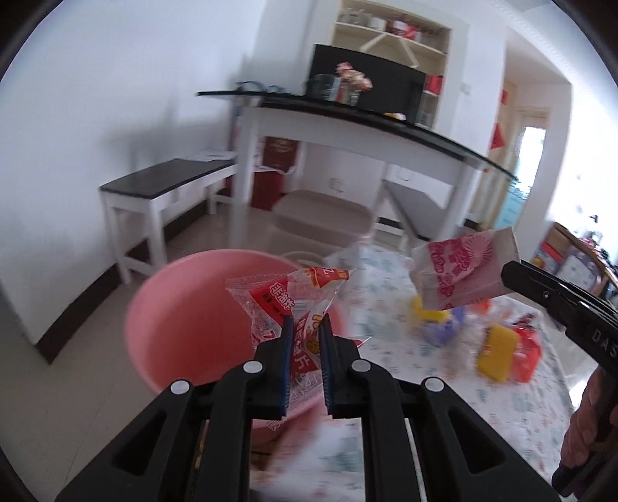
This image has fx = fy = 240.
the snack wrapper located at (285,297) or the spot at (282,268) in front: snack wrapper located at (285,297)
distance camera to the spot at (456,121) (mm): 1296
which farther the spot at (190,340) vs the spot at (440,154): spot at (440,154)
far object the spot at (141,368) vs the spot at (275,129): spot at (275,129)
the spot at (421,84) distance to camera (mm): 1041
